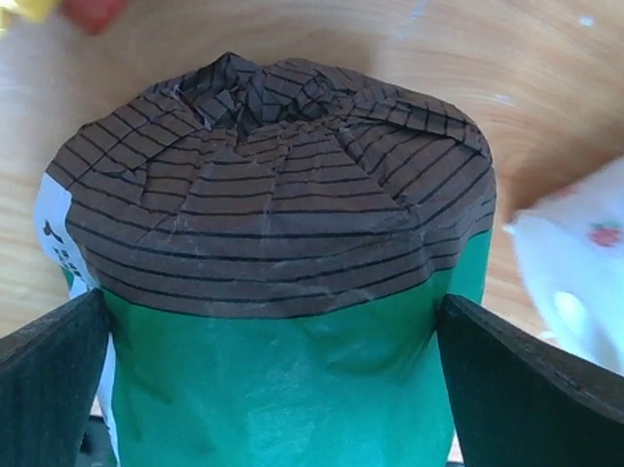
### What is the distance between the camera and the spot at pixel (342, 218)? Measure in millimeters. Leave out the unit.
118

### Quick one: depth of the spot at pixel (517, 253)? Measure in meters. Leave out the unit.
0.271

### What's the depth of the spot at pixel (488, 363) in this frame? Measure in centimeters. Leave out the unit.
11.8

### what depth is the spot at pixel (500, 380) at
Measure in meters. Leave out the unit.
0.112

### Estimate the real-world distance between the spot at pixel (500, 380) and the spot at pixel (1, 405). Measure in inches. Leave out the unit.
3.5

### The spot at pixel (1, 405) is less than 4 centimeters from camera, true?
no

